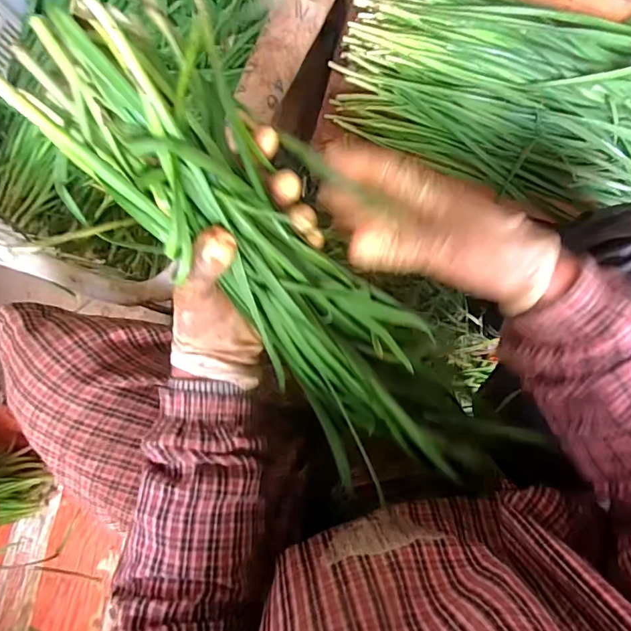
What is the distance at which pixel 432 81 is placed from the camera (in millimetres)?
535

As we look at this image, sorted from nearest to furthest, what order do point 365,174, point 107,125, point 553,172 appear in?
point 107,125 → point 365,174 → point 553,172

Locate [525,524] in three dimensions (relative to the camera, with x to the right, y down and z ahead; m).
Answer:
(0.142, 0.140, 0.326)

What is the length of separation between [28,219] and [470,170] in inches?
21.76

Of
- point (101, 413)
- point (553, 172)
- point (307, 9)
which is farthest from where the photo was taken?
point (553, 172)

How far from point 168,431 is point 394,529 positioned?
0.552 ft

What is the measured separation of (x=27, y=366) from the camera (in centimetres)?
38.7

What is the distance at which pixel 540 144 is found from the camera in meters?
0.561

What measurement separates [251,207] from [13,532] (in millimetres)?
698

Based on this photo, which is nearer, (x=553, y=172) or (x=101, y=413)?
(x=101, y=413)

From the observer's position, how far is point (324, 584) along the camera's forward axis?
299 mm

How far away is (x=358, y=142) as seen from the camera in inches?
23.21

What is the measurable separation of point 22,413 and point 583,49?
668mm

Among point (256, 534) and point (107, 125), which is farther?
point (256, 534)

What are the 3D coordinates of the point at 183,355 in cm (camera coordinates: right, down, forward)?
(-9.3, 2.8, 35.3)

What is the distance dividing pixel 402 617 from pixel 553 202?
0.500 metres

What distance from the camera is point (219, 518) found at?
0.336m

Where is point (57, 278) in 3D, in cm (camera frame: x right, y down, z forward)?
(-25.6, -3.8, 49.5)

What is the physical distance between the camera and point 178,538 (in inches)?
12.74

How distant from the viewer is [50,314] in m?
0.431

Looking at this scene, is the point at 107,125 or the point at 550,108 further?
the point at 550,108

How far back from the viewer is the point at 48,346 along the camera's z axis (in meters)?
0.395

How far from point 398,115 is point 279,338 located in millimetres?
360
